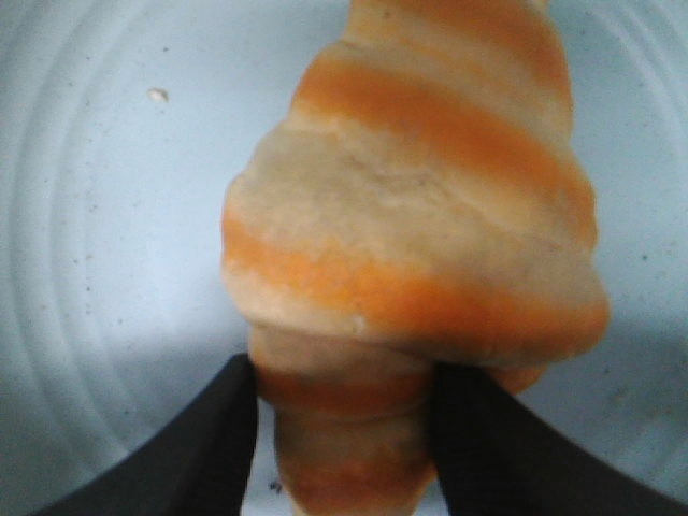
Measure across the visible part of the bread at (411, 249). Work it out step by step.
Real size ≈ 7.4 cm
Opposite edges: (229, 288), (593, 212)
Size in pixels = √((593 − 229)² + (288 − 212)²) = 372 px
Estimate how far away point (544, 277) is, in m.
0.10
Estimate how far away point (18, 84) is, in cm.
12.3
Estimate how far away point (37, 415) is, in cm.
12.8
